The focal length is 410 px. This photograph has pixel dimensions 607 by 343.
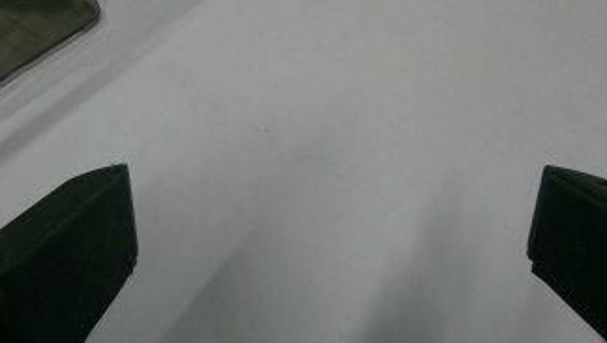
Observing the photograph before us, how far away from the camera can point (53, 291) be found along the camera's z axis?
2.42 inches

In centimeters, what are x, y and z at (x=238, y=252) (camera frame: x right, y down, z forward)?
(-2.0, 2.5, 12.9)

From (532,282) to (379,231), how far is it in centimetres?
5.0

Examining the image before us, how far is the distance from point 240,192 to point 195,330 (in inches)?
1.80

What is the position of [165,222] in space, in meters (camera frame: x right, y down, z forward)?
(-0.045, 0.016, 0.132)

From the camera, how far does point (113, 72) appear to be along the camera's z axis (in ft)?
0.542

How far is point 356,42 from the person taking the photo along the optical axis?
0.607 ft

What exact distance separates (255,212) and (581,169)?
0.405 feet

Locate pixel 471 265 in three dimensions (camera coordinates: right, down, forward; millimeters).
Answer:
(53, 30, 132)

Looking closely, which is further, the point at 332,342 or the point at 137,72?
the point at 137,72

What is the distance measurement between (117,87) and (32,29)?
0.129ft

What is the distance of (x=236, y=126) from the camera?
15.5 centimetres

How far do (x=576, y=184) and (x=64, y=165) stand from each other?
14.9cm

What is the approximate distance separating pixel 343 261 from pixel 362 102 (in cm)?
6.8

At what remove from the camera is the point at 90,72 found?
164 millimetres

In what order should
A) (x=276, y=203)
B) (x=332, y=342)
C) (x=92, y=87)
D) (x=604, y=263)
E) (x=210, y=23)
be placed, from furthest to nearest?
(x=210, y=23), (x=92, y=87), (x=276, y=203), (x=332, y=342), (x=604, y=263)

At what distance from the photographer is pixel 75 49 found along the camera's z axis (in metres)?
0.171

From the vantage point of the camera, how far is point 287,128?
156 millimetres

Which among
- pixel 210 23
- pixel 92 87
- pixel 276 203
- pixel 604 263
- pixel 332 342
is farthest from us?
pixel 210 23

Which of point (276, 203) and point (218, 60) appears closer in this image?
point (276, 203)

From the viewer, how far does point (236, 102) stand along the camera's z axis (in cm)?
16.1

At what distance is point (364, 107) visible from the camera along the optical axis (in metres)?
0.164

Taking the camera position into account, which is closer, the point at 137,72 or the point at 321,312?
the point at 321,312
